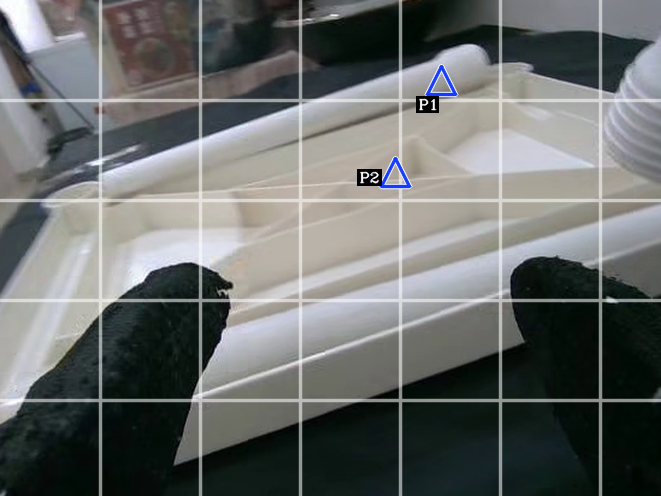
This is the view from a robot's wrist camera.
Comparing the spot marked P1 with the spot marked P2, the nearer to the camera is the spot marked P2.
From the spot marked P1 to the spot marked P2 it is 13.8 cm.
